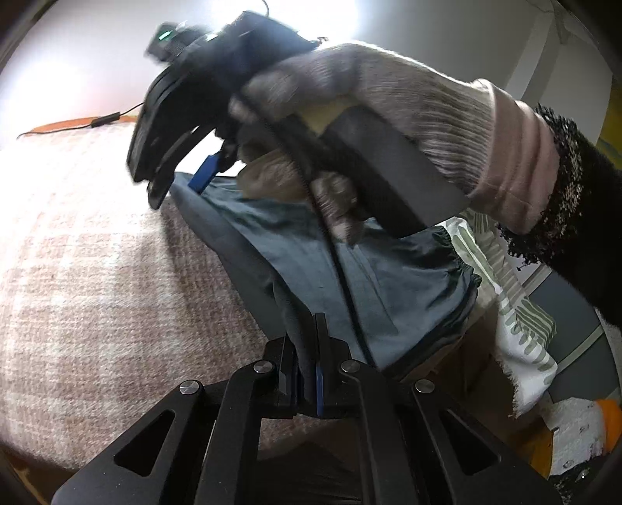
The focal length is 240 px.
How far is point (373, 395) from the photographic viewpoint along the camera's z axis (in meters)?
0.065

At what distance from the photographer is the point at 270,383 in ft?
0.248

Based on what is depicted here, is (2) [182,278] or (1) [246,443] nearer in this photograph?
(1) [246,443]

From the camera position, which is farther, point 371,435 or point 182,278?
point 182,278

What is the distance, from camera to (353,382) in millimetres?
74

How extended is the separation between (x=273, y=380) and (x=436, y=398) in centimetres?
5.8

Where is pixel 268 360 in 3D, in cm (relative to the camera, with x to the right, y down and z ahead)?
(-1.5, 3.8, 8.3)

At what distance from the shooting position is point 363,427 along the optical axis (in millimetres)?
54

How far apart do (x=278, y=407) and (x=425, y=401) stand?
4.9cm

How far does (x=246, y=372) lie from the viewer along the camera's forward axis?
0.076 meters

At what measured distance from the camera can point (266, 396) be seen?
7.1 cm

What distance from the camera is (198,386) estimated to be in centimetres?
6.5

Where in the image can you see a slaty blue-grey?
(350, 272)

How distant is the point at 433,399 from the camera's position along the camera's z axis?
0.061 meters

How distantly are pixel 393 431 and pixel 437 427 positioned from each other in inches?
0.60

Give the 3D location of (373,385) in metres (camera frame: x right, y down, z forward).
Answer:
(0.022, 0.042, 0.069)

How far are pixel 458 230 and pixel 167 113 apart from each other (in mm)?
754
